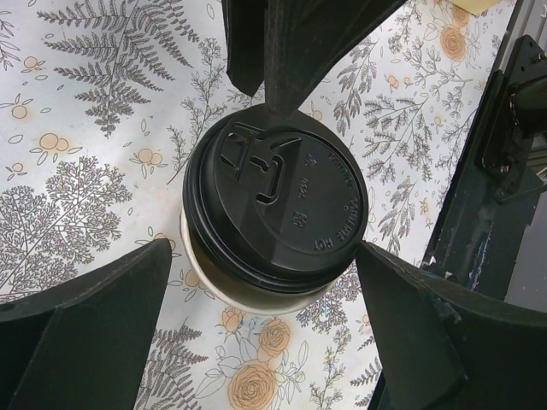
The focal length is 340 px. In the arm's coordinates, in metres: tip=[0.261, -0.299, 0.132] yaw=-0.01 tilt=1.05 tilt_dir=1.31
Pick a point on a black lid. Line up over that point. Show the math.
Black lid: at (276, 204)
Where the gripper would land: (263, 248)
Gap right in the picture ≈ -0.001 m
Gap up in the picture ≈ 0.018 m
Picture right, in the arm's axes = (cos(yaw), sin(yaw)) = (cos(-0.01), sin(-0.01)) = (1.000, -0.010)
Picture up, in the arm's axes = (-sin(yaw), cos(yaw)) = (0.010, 1.000)
Move = gap right × picture right + gap up × picture up = -0.001 × (1.000, -0.010) + 0.018 × (0.010, 1.000) = (-0.001, 0.018) m
New position = tip + move = (0.261, -0.299) + (-0.001, 0.018) = (0.260, -0.281) m
Distance to move = √((-0.001)² + 0.018²) = 0.018 m
Lined up to begin with (within 0.02 m)? 0.018 < 0.02, so yes
